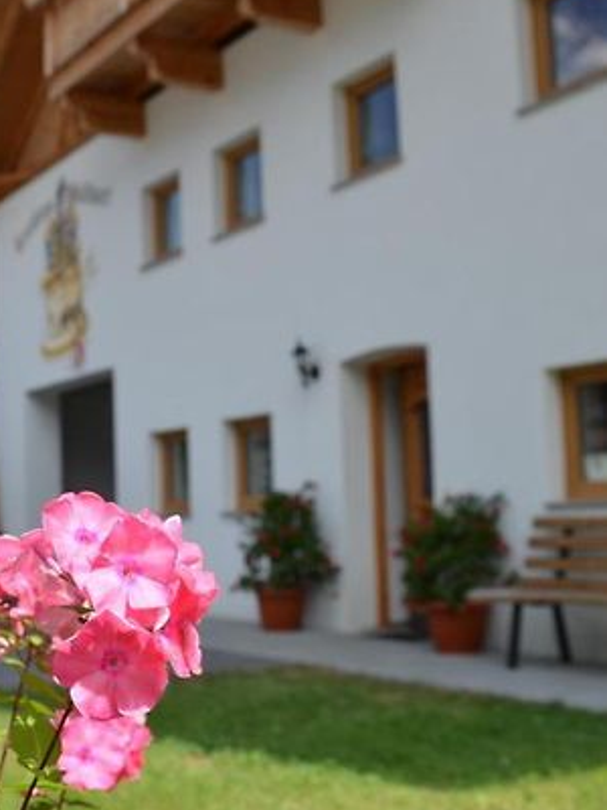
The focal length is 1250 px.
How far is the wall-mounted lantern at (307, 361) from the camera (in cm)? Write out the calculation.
Edge pixels: (299, 341), (313, 383)
Actual size ≈ 38.2 cm
Apparent size = √((313 - 299)² + (383 - 341)²) = 44 px
Depth = focal length × actual size / apparent size = 1250 × 38.2 / 44 = 1085.2 cm
